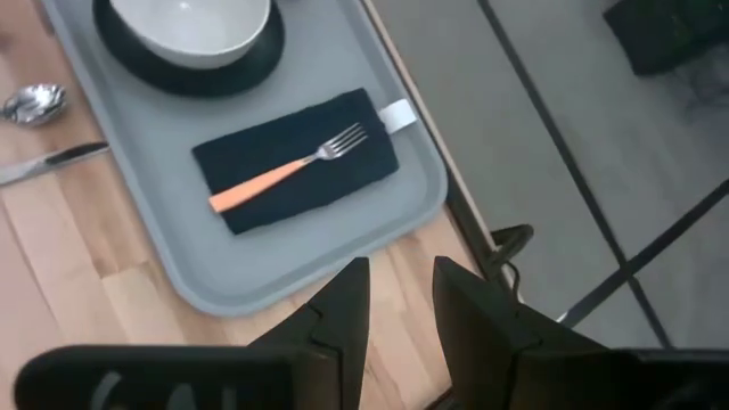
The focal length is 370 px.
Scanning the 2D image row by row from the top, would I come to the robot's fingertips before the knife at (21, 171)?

No.

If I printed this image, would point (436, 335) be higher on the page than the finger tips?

No.

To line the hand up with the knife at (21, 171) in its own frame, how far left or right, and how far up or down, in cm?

34.0 cm to the left, then 3.7 cm down.

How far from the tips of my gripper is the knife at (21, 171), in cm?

42.0 cm.

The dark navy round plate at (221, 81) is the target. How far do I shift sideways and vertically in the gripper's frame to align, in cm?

17.0 cm to the left, then 4.2 cm up.

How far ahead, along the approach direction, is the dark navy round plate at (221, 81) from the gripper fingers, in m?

0.335 m.

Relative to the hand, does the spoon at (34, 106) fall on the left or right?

Left.

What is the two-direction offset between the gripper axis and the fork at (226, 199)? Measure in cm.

16.0 cm to the left, then 7.7 cm down.

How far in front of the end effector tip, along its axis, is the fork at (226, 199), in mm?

278 mm.

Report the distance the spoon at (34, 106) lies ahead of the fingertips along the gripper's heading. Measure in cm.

27.2 cm.

